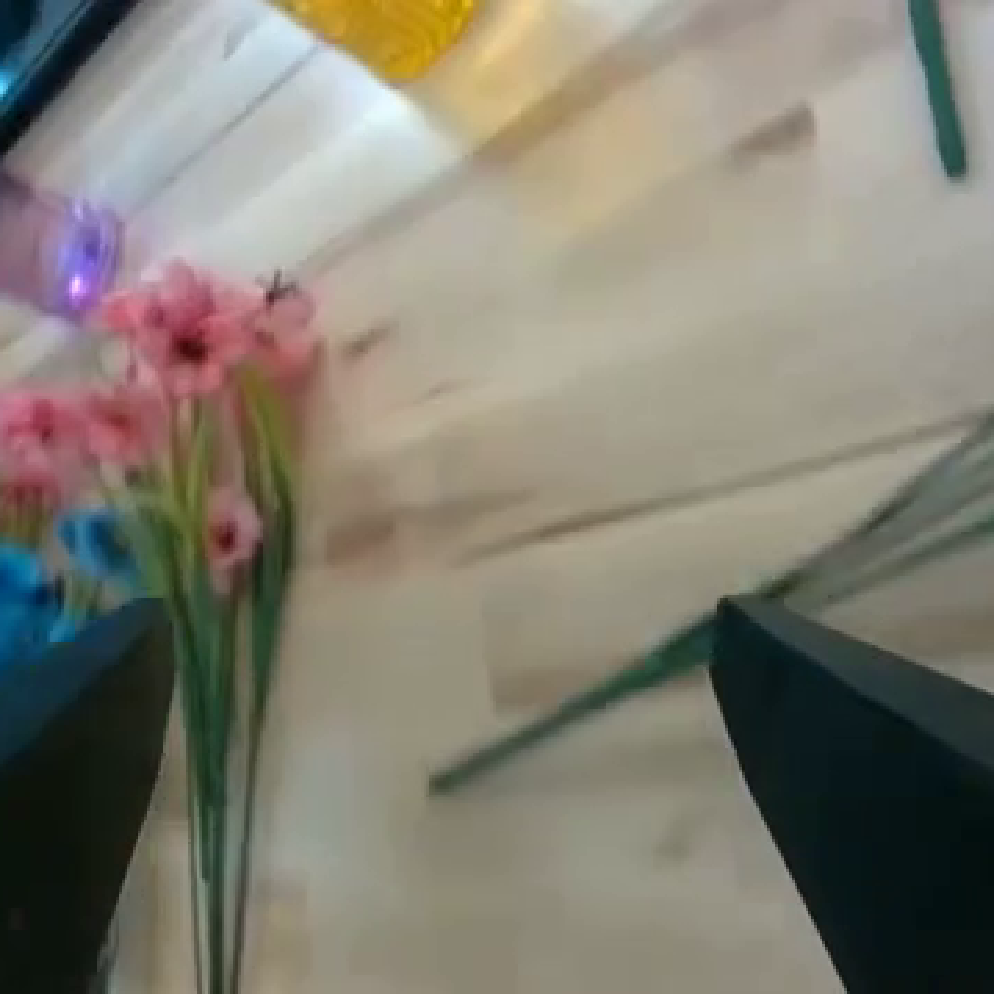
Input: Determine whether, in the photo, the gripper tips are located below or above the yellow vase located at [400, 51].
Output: Below.
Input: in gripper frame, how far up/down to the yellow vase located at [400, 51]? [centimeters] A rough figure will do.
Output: Up: 9 cm.
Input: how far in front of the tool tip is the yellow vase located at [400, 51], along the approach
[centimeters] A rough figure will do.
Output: 24 cm.
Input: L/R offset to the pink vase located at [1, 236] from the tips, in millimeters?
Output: Left: 194 mm.
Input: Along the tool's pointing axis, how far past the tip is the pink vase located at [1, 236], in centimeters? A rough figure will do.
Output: 35 cm.
